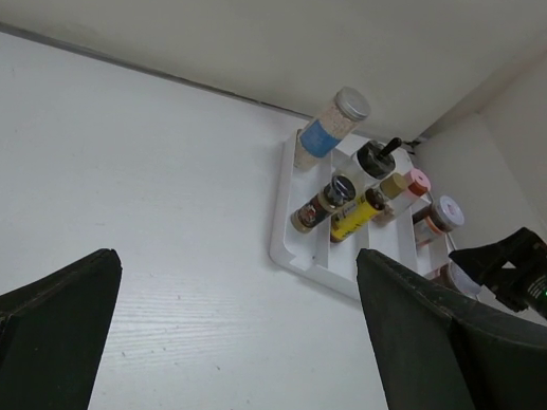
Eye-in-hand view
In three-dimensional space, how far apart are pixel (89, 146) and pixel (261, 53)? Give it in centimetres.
32.5 centimetres
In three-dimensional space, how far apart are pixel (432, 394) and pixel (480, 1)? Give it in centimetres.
78.3 centimetres
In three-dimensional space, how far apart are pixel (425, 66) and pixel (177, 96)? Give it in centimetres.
48.0 centimetres
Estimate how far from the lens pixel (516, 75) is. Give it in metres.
0.893 metres
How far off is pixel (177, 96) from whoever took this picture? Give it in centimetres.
64.0 centimetres
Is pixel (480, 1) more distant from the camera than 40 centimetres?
yes
